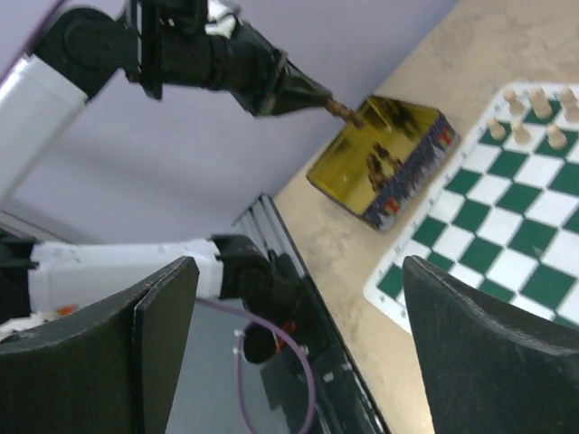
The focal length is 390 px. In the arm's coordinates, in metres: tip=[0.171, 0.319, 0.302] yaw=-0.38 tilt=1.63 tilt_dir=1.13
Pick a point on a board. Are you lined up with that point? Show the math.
Board: pixel (545, 223)
Spot straight below the gripper: (548, 429)
Gap right in the image ≈ 0.071 m
Gap up in the image ≈ 0.174 m
Image right, in the arm's axes = (cos(yaw), sin(yaw)) = (cos(-0.38), sin(-0.38)) = (0.929, -0.371)
Image up, in the arm's axes = (-sin(yaw), cos(yaw)) = (0.371, 0.929)
Move = gap right × image right + gap up × image up = 0.071 × (0.929, -0.371) + 0.174 × (0.371, 0.929) = (0.131, 0.135) m
Goal = tip + move = (0.171, 0.319) + (0.131, 0.135) = (0.302, 0.454) m
Length of the move = √(0.131² + 0.135²) = 0.188 m
Lined up (within 0.02 m)? 0.188 ≥ 0.02, so no
